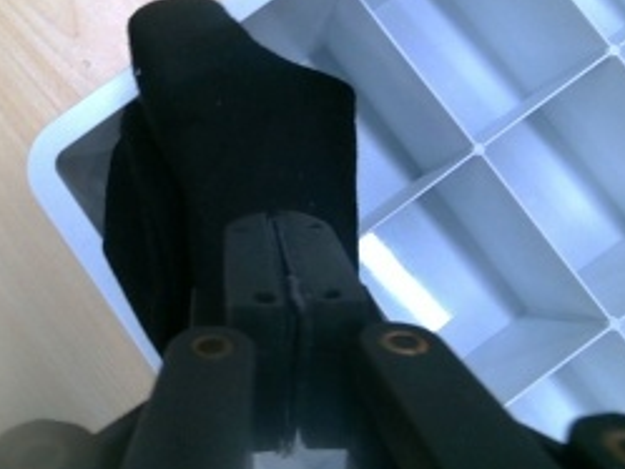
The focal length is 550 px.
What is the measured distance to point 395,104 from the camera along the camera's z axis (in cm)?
22.5

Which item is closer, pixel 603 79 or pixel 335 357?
pixel 335 357

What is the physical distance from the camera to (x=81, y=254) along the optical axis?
0.497 ft

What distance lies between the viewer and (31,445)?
0.054 m

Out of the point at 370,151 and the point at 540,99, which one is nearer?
the point at 540,99

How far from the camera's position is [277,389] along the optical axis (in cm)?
7.9

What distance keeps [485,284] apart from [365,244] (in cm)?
5.4

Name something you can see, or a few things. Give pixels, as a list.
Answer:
- folded sock [234, 164]

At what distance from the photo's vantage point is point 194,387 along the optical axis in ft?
0.200

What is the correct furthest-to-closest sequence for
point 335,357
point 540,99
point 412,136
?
point 412,136 → point 540,99 → point 335,357

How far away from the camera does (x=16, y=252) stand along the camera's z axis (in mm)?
224

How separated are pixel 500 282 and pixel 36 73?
22.5cm

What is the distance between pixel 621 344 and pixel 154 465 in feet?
0.640

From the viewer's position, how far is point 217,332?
0.072m

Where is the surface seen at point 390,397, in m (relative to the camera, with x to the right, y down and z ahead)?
(0.008, 0.018, 0.064)

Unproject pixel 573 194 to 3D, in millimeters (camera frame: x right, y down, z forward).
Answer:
(112, -18, 259)

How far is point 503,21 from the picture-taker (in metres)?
0.240

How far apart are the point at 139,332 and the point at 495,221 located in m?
0.141
